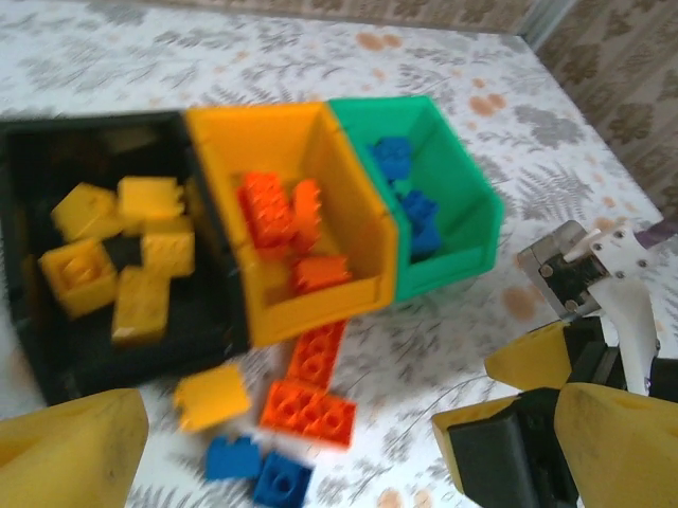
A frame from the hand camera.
Operator: Moving your eyes downward from the top of the picture, which do you hit first: the yellow lego at (210,397) or the yellow brick at (142,302)? Answer in JSON.
Robot: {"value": "the yellow brick"}
Operator: Which word, right or left, makes 'the yellow lego at (210,397) is not to the ___ of the gripper' true from the camera's view? Answer in JSON.
Robot: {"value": "right"}
